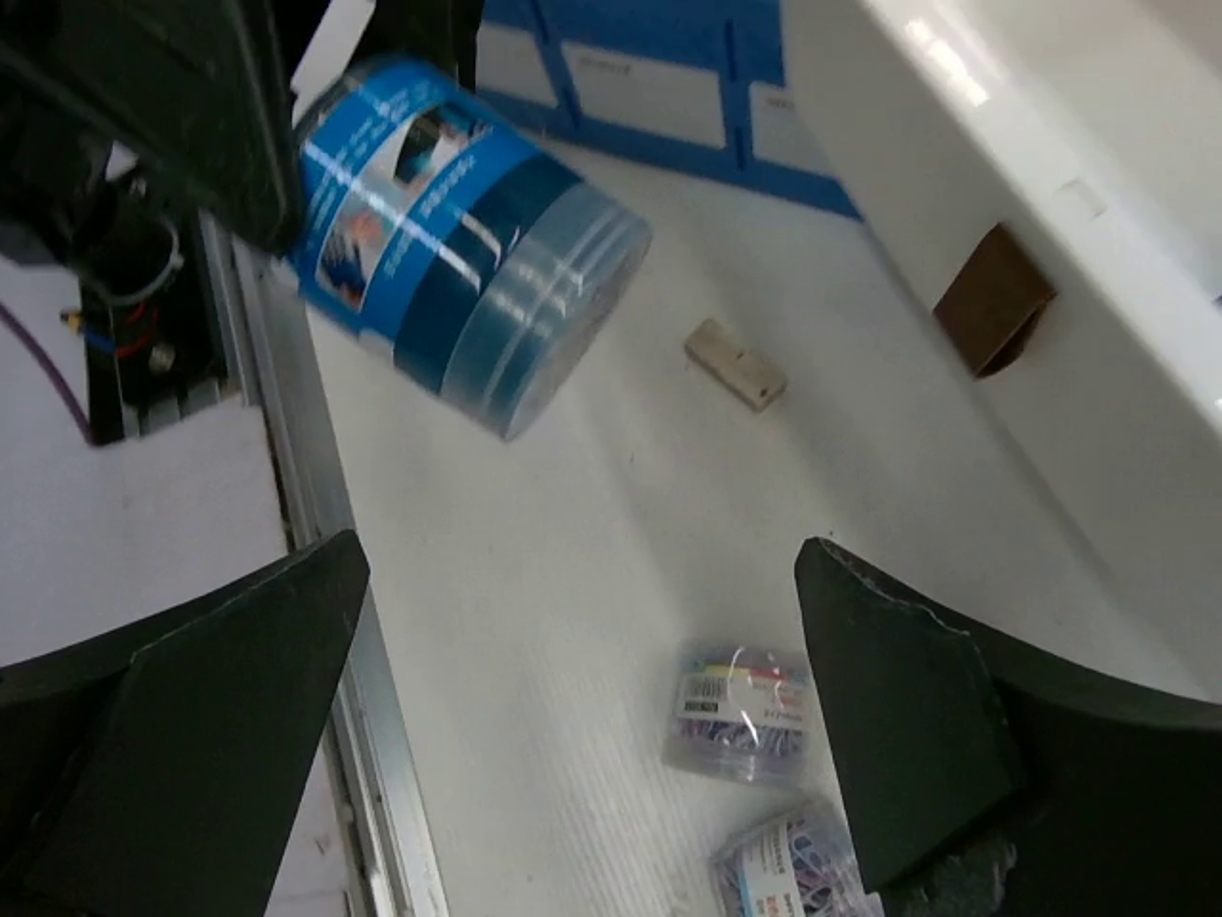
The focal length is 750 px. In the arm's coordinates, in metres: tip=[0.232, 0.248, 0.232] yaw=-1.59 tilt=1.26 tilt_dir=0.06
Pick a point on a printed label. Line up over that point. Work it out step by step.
Printed label: pixel (673, 100)
Spot straight below the gripper: (685, 658)
Gap right in the image ≈ 0.004 m
Gap up in the image ≈ 0.274 m
Image right, in the arm's axes = (cos(yaw), sin(yaw)) = (cos(-1.59), sin(-1.59)) = (-0.019, -1.000)
Image up, in the arm's axes = (-sin(yaw), cos(yaw)) = (1.000, -0.019)
Move = gap right × image right + gap up × image up = 0.004 × (-0.019, -1.000) + 0.274 × (1.000, -0.019) = (0.274, -0.009) m
New position = tip + move = (0.232, 0.248) + (0.274, -0.009) = (0.506, 0.239) m
Distance to move = √(0.274² + (-0.009)²) = 0.274 m
Lined up to begin with (within 0.02 m)? 0.274 ≥ 0.02, so no
